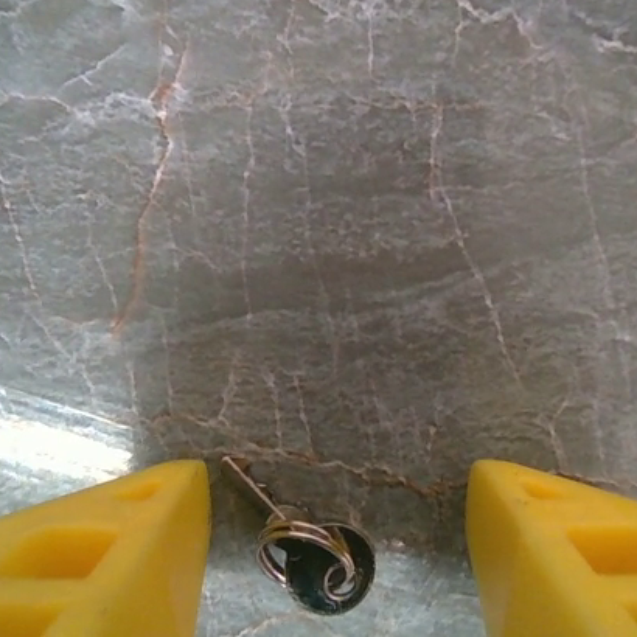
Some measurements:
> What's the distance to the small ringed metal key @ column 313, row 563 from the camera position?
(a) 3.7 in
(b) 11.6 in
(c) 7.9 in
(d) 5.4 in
a
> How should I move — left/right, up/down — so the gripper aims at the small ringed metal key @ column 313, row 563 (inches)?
left 0.2 in, then down 0.4 in
